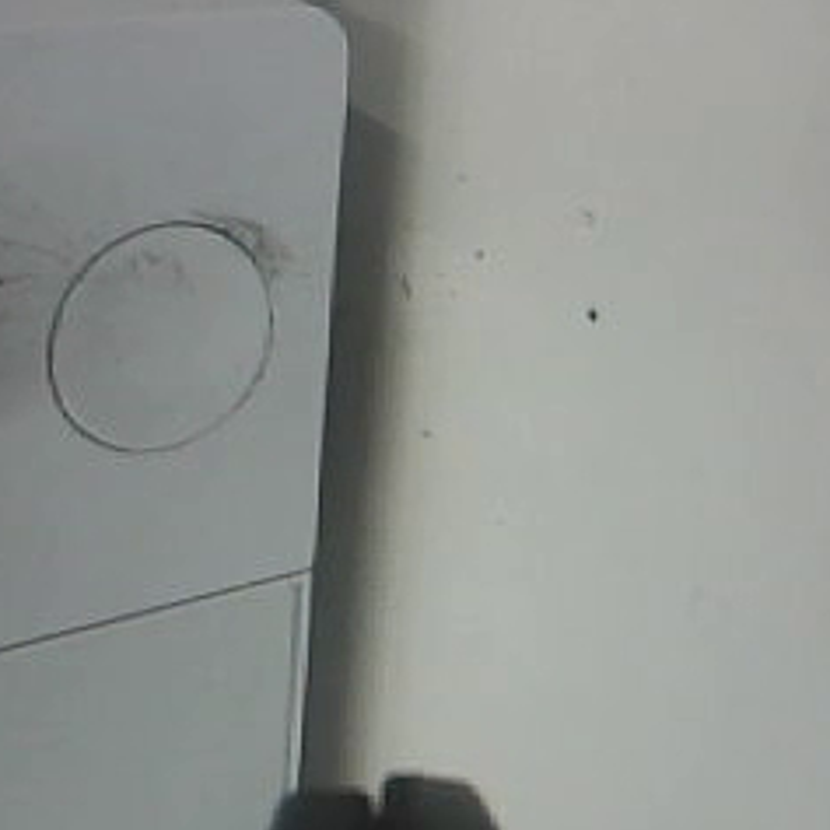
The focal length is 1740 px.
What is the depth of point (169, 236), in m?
0.245
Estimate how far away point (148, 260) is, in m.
0.244
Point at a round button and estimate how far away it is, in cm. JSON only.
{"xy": [162, 337], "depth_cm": 25.1}
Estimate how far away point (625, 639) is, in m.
0.248
